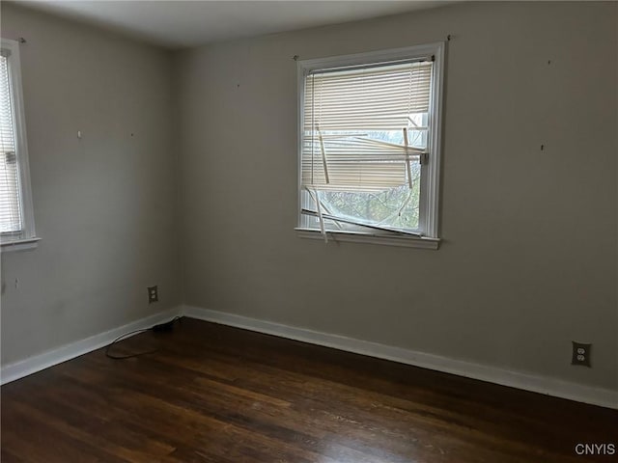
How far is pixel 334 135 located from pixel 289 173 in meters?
0.46

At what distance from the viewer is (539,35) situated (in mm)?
2482

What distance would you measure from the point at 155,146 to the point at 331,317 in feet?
6.57

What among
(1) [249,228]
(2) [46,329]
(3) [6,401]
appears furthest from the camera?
(1) [249,228]

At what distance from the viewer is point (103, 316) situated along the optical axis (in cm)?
338

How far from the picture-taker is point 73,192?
10.2 ft

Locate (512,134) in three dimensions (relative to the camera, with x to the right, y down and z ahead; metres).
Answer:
(1.18, -0.56, 2.60)

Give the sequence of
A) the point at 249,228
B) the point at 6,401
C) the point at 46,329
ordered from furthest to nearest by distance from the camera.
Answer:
1. the point at 249,228
2. the point at 46,329
3. the point at 6,401

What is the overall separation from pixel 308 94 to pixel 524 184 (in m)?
1.58

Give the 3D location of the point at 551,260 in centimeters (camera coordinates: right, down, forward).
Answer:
(140, 17, 258)

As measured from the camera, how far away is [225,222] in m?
3.71

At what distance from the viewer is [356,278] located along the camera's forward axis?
320 cm

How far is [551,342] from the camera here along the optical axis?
262 cm

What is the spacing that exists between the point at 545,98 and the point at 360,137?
3.68 feet

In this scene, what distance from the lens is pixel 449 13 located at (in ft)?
8.84

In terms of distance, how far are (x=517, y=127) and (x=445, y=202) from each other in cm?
59

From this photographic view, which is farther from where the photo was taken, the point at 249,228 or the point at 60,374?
the point at 249,228

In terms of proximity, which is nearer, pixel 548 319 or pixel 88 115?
pixel 548 319

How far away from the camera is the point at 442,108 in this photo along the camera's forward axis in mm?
2766

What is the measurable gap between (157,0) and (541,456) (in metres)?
3.13

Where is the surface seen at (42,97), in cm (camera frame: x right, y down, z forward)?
(-170, -86, 287)

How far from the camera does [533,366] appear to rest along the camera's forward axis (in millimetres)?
2686
